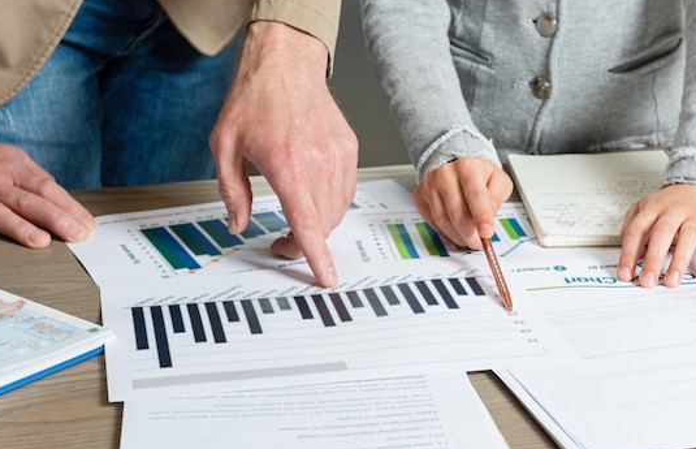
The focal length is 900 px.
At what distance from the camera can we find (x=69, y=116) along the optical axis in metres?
1.29

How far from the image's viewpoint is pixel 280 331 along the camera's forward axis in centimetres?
77

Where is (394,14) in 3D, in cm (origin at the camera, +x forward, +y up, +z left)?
(119, 28, -6)

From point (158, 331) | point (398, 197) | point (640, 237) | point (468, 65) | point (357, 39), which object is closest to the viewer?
point (158, 331)

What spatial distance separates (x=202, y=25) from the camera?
126cm

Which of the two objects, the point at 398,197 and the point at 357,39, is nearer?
the point at 398,197

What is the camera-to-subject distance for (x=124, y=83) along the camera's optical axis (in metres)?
1.36

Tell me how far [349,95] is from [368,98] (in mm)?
60

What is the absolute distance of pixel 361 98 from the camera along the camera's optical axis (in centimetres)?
261

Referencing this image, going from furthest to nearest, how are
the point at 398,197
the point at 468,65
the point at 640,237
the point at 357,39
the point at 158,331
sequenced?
1. the point at 357,39
2. the point at 468,65
3. the point at 398,197
4. the point at 640,237
5. the point at 158,331

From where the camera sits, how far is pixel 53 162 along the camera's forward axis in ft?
4.31

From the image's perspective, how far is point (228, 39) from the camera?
1307 mm

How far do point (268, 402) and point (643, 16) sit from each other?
844mm

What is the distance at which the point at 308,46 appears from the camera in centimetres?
97

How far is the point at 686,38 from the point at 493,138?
0.32 meters

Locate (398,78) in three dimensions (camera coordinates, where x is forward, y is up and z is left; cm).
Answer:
(113, 18, -6)

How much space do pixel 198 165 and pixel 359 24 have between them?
1.16 metres

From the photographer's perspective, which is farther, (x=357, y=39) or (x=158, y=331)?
(x=357, y=39)

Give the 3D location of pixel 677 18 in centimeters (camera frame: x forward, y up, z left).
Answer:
(126, 29, -46)

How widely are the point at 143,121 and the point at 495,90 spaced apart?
531mm

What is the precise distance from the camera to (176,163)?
4.76ft

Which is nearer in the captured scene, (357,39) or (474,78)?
(474,78)

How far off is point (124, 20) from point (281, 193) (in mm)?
536
